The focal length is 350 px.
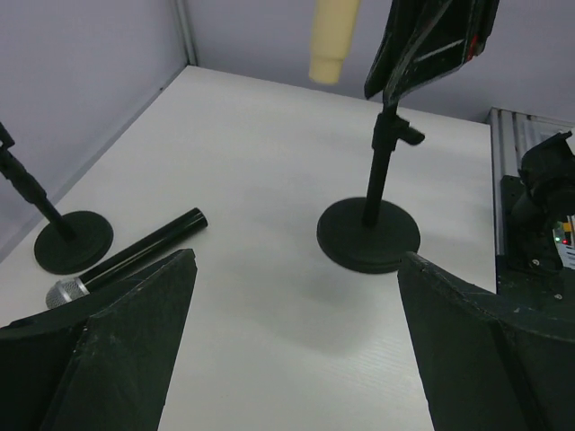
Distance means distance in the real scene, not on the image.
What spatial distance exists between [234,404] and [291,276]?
0.181 metres

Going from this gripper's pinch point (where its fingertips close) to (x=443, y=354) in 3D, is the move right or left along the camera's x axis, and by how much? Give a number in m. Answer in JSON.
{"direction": "right", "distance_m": 0.044}

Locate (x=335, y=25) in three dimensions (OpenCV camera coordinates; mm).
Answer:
(31, -134, 245)

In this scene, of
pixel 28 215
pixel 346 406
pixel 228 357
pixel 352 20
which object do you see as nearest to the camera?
pixel 352 20

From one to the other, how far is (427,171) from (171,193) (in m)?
0.458

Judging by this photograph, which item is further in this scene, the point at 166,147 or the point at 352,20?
the point at 166,147

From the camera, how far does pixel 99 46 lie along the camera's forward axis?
633 mm

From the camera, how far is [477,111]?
30.51 inches

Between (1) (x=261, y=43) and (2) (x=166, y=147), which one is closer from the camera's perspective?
(2) (x=166, y=147)

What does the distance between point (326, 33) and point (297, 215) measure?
13.83 inches

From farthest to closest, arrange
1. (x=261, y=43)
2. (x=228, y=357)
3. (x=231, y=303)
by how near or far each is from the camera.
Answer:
(x=261, y=43), (x=231, y=303), (x=228, y=357)

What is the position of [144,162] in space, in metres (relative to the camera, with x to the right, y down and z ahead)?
(-0.273, -0.098, 0.646)

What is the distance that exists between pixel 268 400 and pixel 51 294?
0.981 ft

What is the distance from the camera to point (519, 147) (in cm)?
68.2

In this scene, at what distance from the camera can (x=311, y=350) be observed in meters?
0.444

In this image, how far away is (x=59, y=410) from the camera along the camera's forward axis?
0.228 feet

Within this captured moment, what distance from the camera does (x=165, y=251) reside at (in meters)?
0.524

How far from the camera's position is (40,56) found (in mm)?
536

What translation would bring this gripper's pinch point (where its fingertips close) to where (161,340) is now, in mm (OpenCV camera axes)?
(-44, 22, -34)

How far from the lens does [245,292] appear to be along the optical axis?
19.34 inches

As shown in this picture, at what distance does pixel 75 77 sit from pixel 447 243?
2.238 feet

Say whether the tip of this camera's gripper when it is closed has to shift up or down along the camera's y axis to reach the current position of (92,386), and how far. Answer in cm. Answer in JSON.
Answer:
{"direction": "down", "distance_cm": 1.9}

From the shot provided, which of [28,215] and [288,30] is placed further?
[288,30]

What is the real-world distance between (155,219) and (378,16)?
57.5 cm

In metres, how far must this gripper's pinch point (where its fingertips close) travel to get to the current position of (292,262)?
0.375

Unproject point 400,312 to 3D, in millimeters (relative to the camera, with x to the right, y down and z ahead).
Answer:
(147, 132, 476)

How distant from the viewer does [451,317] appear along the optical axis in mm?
97
